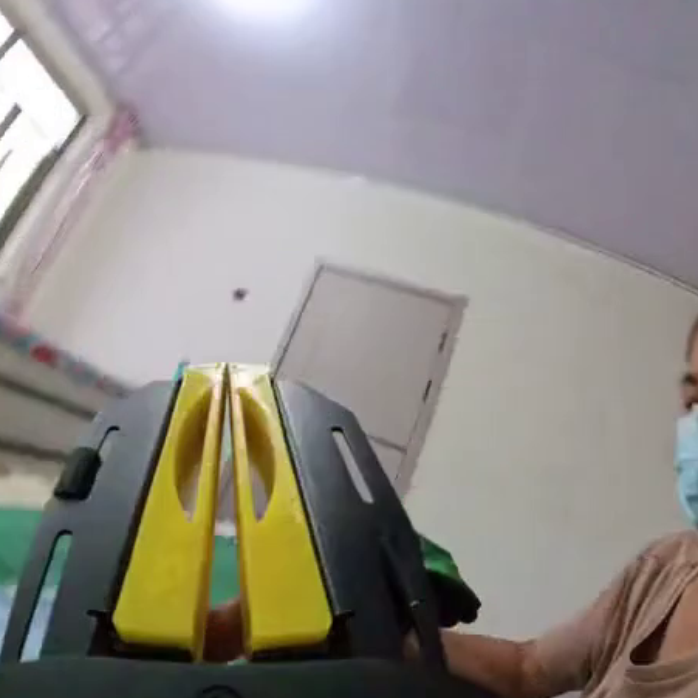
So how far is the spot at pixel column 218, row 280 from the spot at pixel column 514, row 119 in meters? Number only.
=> 2.6
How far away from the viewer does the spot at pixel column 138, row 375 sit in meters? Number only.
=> 3.1
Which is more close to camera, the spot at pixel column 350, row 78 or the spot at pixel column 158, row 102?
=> spot at pixel column 350, row 78
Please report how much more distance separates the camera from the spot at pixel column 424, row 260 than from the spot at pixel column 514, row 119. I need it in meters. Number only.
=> 0.6
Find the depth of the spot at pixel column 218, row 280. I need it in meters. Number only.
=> 3.5
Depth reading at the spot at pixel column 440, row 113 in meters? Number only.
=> 3.0
